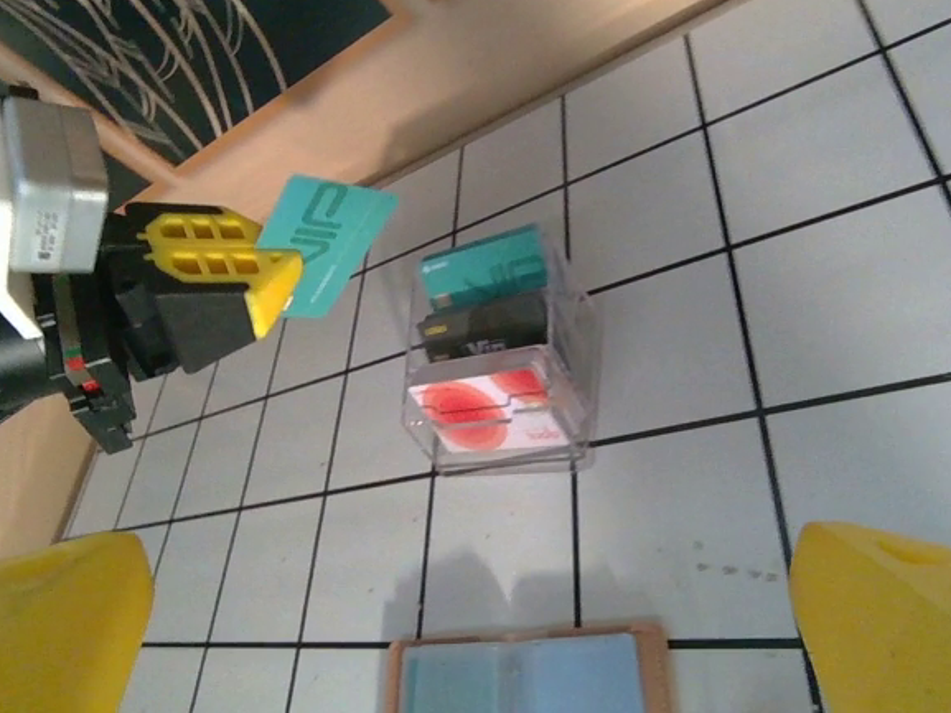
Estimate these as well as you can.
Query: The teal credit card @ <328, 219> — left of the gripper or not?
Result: yes
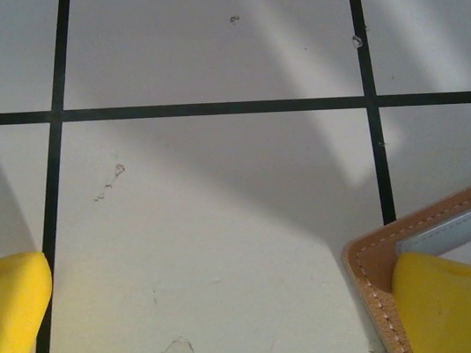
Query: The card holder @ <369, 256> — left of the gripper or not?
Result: no
